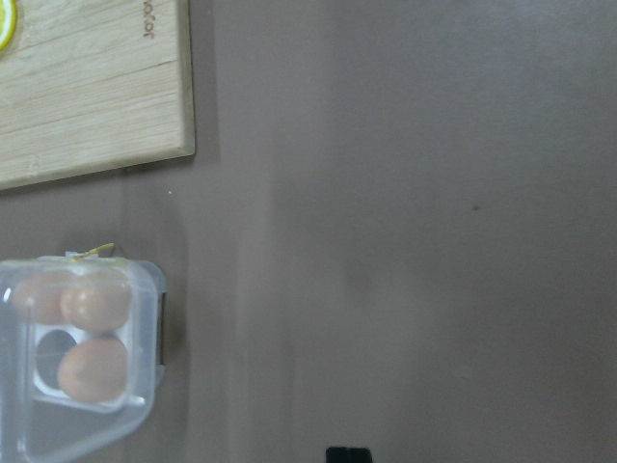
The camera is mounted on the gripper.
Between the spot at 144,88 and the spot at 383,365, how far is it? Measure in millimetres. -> Approximately 252 mm.
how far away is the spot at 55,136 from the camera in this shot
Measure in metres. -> Approximately 0.352 m.
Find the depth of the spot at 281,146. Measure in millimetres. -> The camera is 301 mm from the spot at 281,146.
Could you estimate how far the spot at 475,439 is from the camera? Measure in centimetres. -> The depth is 25.0 cm.
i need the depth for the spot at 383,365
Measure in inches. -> Depth: 10.6 in.
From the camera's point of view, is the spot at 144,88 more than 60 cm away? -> No.
